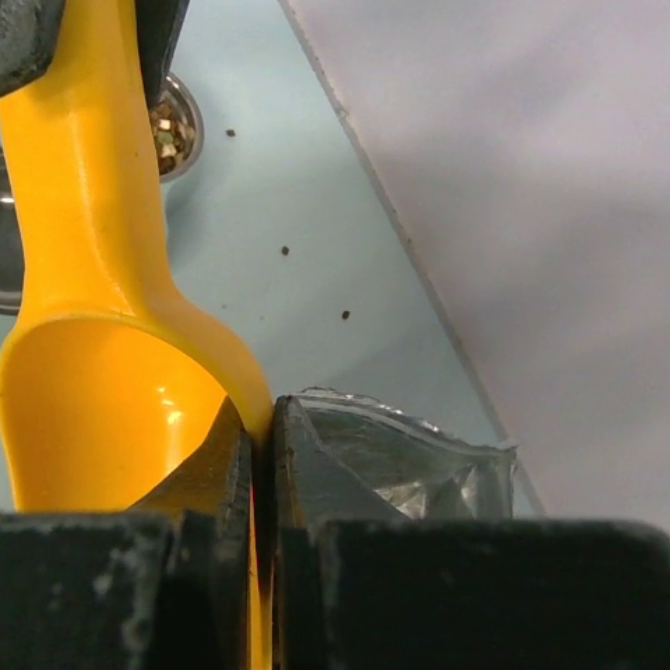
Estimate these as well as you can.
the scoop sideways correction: 1.2 in to the left
